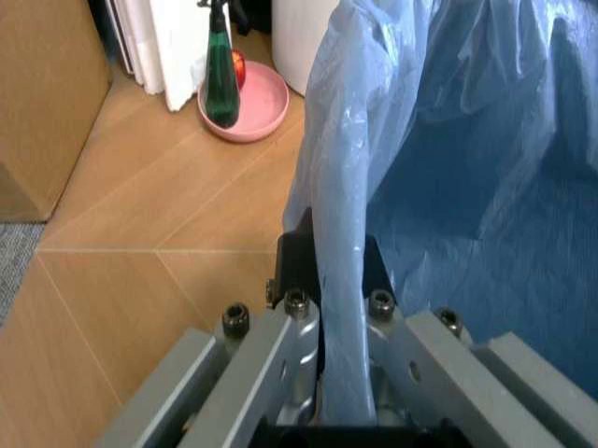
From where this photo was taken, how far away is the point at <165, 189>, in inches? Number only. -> 23.5
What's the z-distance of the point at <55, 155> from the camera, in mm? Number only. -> 546
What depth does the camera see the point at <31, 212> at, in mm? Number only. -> 519
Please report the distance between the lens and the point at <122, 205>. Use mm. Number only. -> 570
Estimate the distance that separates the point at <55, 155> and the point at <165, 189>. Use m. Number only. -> 0.191
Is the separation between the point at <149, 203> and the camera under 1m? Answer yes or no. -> Yes
